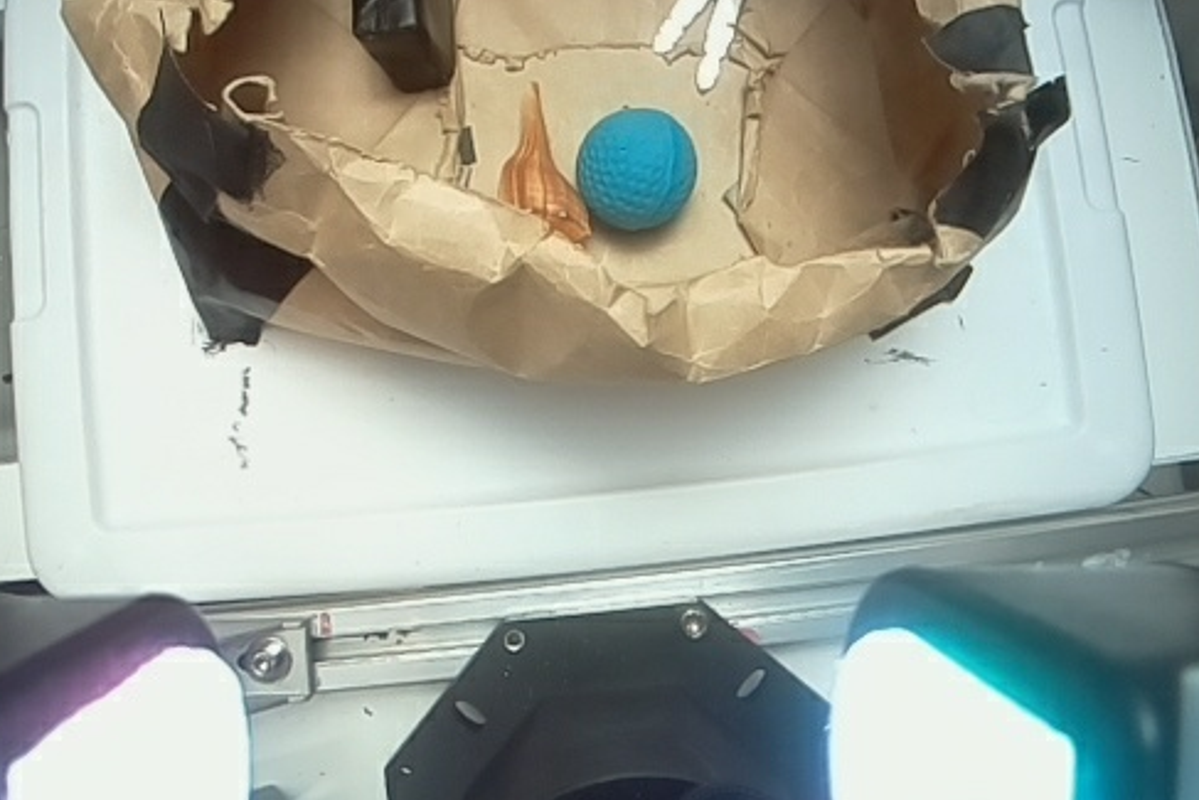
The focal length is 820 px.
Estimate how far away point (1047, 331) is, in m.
0.292
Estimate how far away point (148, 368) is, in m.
0.292
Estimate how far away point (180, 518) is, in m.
0.288
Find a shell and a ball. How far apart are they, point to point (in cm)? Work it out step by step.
Shell: pixel (542, 171), depth ≈ 28.0 cm
Ball: pixel (636, 171), depth ≈ 26.9 cm
Gap in the image plane ≈ 3.1 cm
Depth gap = 28.0 - 26.9 = 1.1 cm
Straight-line distance = √(gap in the image plane² + depth gap²) = √(3.1² + 1.1²) = 3.3 cm
